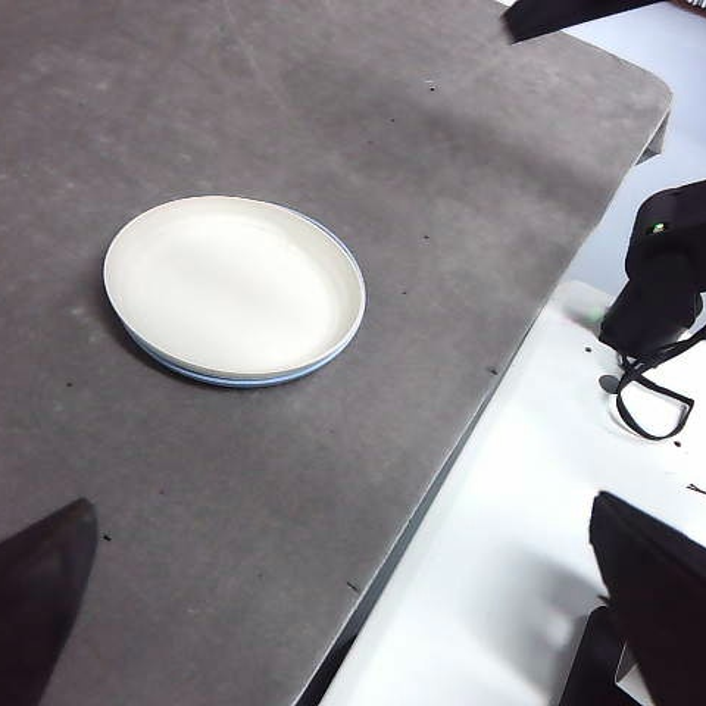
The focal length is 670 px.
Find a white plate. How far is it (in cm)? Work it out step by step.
Position in the image: (233, 287)
Edge pixels: (106, 289), (364, 289)
Span in the image = 364 - 106 = 258 px
Actual span ≈ 20.2 cm
Distance = focal length * actual span / span in the image = 670 * 20.2 / 258 = 52.5 cm
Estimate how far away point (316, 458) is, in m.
0.48
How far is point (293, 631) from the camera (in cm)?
40.8
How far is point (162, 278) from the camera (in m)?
0.55
